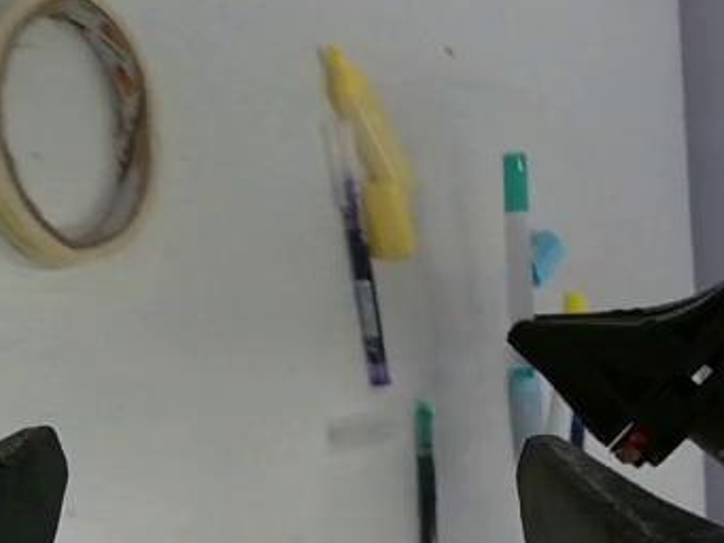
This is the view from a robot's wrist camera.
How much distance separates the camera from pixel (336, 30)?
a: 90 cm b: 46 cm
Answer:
b
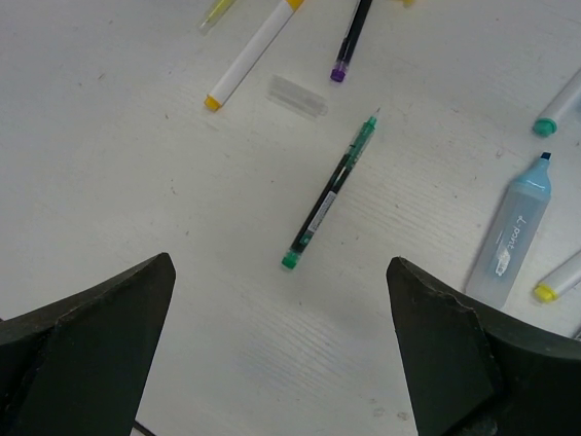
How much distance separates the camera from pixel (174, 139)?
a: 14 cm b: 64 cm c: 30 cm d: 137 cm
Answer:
c
